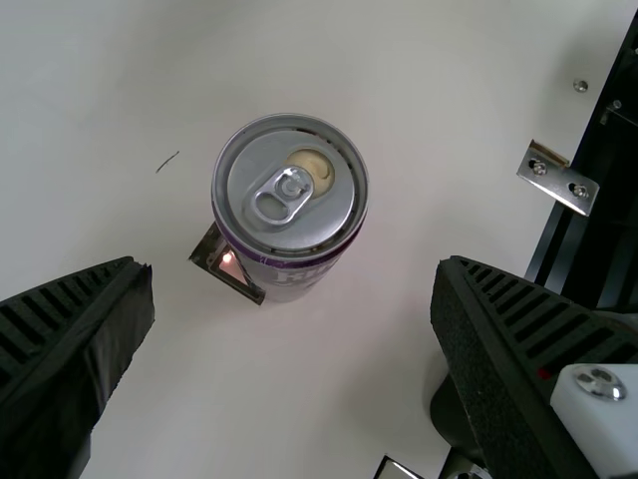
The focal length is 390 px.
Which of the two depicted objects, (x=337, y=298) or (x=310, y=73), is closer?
(x=337, y=298)

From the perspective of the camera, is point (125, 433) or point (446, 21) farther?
point (446, 21)

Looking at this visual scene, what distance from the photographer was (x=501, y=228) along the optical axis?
1.017ft

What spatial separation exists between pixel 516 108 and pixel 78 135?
357 mm

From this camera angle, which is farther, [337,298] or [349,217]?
[337,298]

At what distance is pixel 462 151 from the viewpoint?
32.1 cm

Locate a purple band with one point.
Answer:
[289,262]

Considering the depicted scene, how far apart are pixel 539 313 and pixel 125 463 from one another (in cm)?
26.2

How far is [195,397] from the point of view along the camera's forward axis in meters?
0.25

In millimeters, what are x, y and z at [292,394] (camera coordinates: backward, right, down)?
(-261, -18, 109)

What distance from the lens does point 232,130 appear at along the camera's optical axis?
0.30 m

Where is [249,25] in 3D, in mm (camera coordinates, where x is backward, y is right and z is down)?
(-323, -58, -174)

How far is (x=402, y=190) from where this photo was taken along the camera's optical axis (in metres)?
0.31

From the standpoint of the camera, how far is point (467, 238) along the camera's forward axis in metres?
0.30

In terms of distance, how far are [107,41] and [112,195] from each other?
0.421ft

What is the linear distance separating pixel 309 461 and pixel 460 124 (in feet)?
0.92

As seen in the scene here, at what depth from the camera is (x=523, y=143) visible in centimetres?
33.1

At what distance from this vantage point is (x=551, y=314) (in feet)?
0.28
